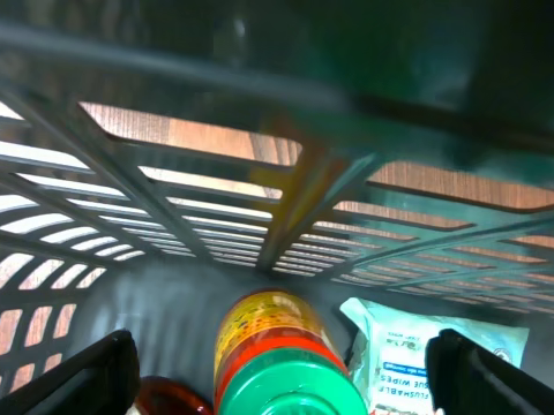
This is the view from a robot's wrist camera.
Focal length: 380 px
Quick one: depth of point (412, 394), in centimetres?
Around 21.6 centimetres
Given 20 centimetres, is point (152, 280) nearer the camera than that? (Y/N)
N
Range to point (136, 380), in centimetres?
Around 9.1 centimetres
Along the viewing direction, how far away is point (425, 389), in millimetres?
Around 217 millimetres
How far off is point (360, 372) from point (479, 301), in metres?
Around 0.084 metres
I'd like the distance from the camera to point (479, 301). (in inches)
Around 8.8 inches
